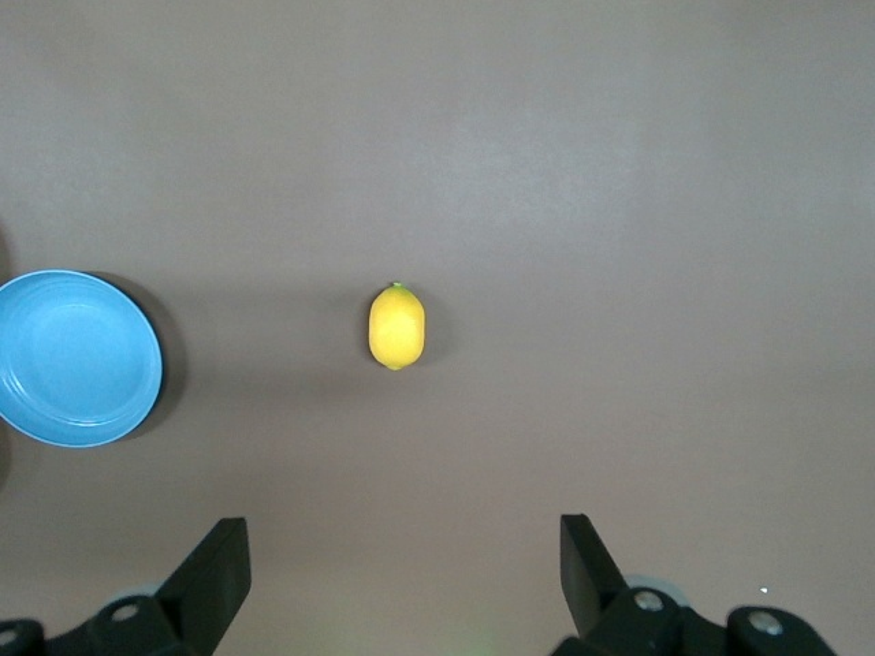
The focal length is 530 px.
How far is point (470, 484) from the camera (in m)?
0.637
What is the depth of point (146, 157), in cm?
55.5
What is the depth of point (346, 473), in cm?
63.0
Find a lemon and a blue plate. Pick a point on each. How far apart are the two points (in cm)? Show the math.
Lemon: at (397, 327), depth ≈ 53.6 cm
Blue plate: at (79, 354), depth ≈ 58.9 cm
Gap across the image ≈ 36.2 cm
Depth gap = 58.9 − 53.6 = 5.3 cm
Distance = √(gap across the image² + depth gap²) = √(36.2² + 5.3²) = 36.6 cm
